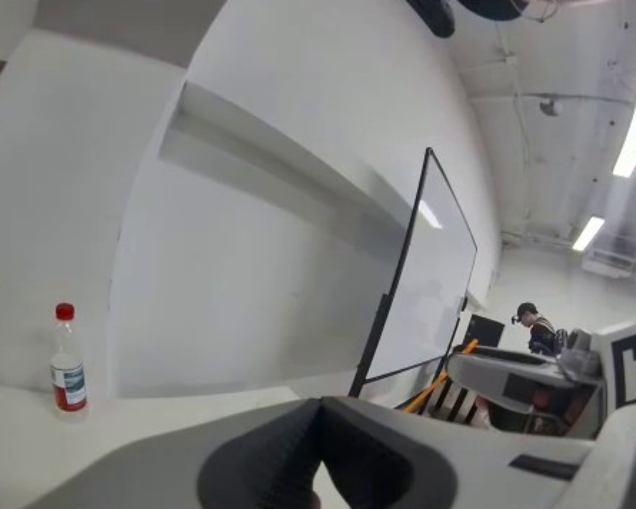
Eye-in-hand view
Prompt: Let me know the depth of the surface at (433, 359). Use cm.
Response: 118.1 cm

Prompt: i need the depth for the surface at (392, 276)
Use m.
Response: 1.278 m

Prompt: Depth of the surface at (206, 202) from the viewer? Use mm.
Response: 573 mm

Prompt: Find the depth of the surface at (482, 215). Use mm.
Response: 2072 mm

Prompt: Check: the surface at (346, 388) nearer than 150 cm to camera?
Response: yes

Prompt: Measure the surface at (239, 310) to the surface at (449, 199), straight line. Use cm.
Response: 104.8 cm

